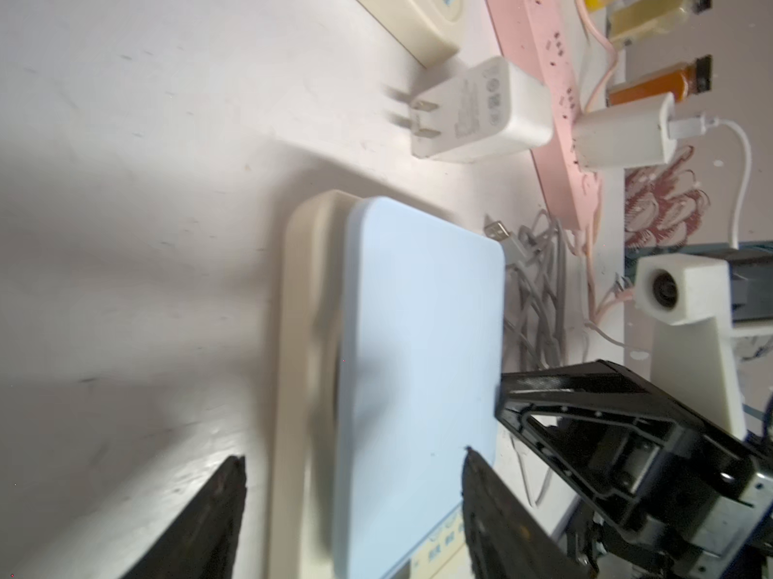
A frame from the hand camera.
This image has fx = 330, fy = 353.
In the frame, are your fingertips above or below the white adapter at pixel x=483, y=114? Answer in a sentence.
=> The fingertips appear below the white adapter at pixel x=483, y=114 in the frame.
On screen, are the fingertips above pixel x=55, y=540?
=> Yes.
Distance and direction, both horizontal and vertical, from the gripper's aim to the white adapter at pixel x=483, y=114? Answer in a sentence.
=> Move 6.3 centimeters right and 8.5 centimeters up.
